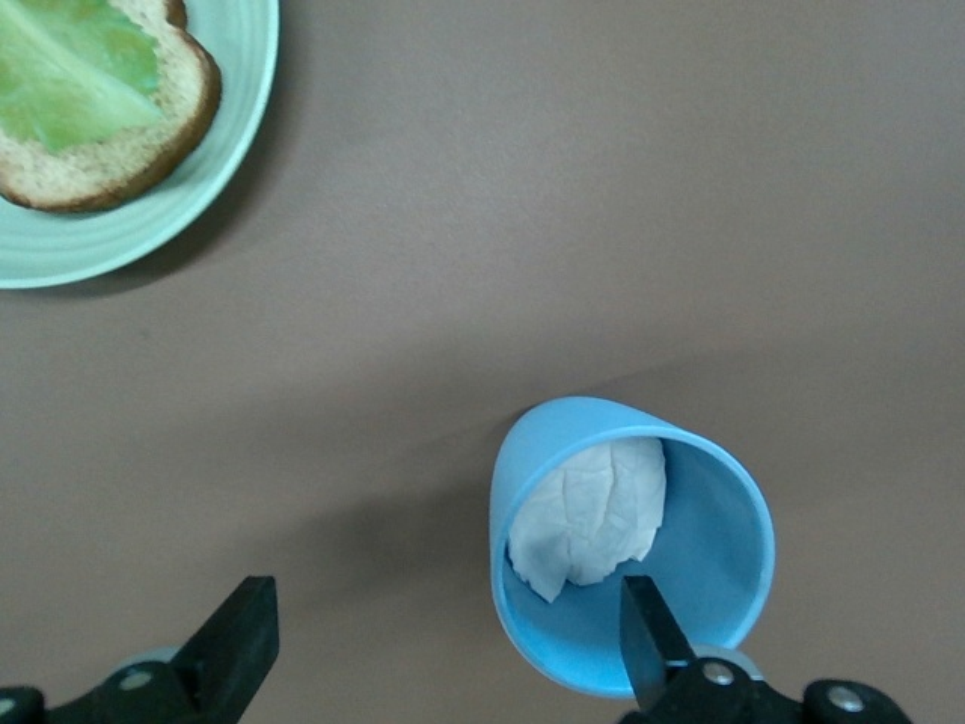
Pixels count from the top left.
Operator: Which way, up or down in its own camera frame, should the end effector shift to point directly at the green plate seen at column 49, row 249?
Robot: Move the hand up.
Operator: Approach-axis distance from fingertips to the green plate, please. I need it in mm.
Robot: I'd say 67 millimetres.
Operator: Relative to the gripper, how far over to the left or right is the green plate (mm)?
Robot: Best guess: 158 millimetres left.
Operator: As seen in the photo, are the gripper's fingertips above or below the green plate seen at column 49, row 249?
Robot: The gripper's fingertips appear below the green plate seen at column 49, row 249 in the photo.
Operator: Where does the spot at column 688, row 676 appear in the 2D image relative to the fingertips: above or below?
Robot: The spot at column 688, row 676 appears below the fingertips in the 2D image.
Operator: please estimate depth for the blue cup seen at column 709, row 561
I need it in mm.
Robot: About 190 millimetres.
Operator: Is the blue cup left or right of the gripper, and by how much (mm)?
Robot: 83 millimetres right, roughly.
